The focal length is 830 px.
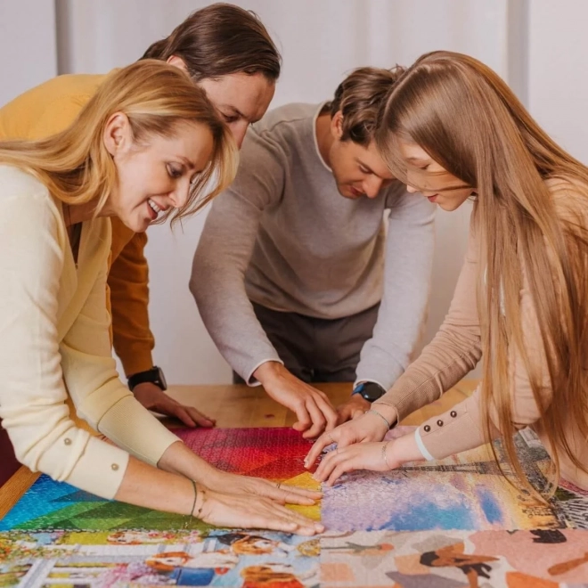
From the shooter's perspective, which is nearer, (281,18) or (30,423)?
(30,423)

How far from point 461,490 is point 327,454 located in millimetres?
238

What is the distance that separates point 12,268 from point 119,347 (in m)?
0.76

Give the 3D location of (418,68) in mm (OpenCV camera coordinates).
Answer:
(194, -353, 1300)

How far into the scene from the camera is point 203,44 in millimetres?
1501

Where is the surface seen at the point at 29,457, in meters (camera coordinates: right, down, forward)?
(-0.36, 0.22, 1.13)

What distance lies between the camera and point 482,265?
1.27 meters

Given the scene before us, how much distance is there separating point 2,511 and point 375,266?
1.18 m

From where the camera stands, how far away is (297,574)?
39.8 inches

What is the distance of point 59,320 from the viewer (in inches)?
52.2

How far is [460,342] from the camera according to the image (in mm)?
1580

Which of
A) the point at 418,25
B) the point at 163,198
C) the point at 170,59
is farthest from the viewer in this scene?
the point at 418,25

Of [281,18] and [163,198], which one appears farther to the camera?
[281,18]

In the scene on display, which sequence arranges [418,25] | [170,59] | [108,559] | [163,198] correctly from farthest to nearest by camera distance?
1. [418,25]
2. [170,59]
3. [163,198]
4. [108,559]

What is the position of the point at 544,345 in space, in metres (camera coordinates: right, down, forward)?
(0.35, 0.07, 1.17)

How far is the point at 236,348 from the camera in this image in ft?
5.37

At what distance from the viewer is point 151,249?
2.84m

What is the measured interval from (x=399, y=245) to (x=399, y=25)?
1090 millimetres

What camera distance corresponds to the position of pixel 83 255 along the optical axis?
1.36m

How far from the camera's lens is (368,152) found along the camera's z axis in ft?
5.40

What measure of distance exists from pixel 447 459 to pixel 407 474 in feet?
0.34

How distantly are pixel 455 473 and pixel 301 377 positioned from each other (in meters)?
0.84

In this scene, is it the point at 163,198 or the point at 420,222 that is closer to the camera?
the point at 163,198
